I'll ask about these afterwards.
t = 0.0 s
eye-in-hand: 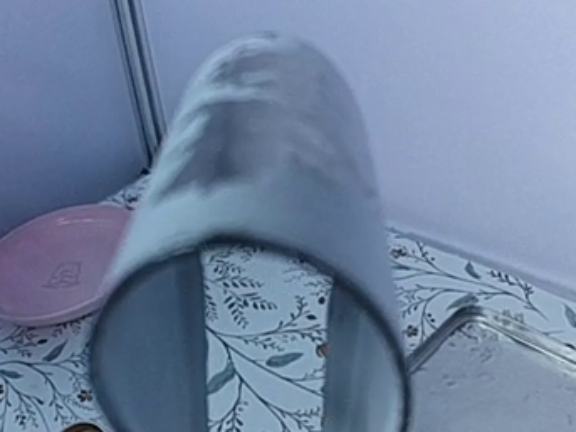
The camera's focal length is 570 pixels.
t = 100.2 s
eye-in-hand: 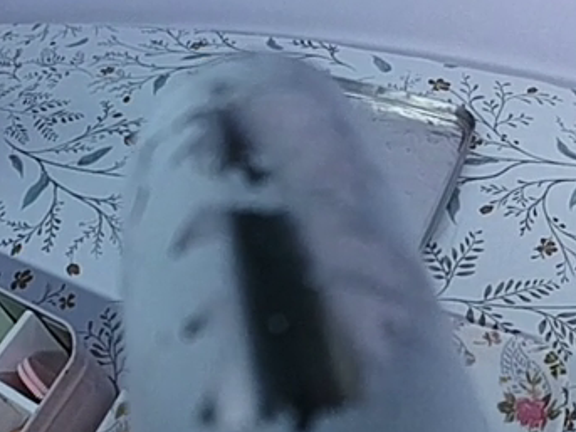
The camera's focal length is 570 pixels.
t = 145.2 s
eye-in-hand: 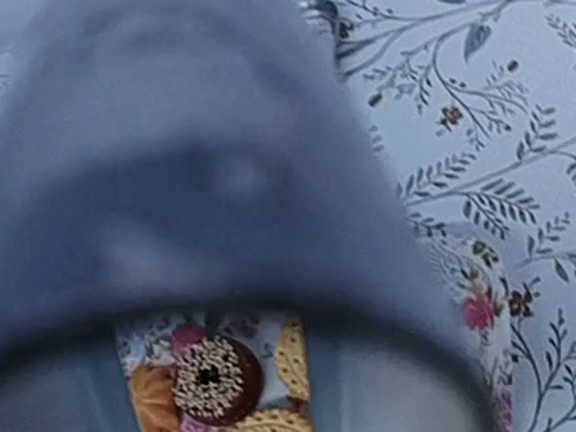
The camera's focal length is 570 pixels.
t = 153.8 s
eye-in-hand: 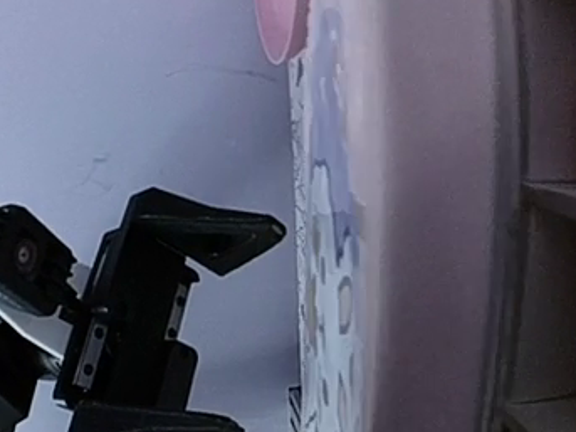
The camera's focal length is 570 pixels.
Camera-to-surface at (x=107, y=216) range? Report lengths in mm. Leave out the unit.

605

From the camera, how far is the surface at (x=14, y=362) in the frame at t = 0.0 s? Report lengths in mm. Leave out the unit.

472

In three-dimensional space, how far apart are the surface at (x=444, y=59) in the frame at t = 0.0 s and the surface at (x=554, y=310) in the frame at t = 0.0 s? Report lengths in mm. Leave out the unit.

242

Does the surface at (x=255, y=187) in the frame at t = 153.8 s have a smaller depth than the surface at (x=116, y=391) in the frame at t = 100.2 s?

no

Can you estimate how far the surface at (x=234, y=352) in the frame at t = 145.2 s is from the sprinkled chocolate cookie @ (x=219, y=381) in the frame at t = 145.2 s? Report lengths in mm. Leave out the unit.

16

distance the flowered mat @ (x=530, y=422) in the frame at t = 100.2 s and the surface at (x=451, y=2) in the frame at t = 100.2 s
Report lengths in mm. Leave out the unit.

361

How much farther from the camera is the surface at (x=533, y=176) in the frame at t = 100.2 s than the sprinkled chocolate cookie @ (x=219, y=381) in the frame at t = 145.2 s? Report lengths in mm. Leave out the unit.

113

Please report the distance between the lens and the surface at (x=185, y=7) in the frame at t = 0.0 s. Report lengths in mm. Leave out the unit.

666

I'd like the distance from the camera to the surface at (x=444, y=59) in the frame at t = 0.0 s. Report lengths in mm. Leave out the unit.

487

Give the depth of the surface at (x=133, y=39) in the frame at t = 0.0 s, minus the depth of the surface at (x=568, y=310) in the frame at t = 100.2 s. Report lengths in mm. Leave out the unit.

443

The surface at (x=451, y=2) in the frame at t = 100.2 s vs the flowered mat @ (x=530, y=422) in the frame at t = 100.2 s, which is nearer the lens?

flowered mat @ (x=530, y=422) in the frame at t = 100.2 s

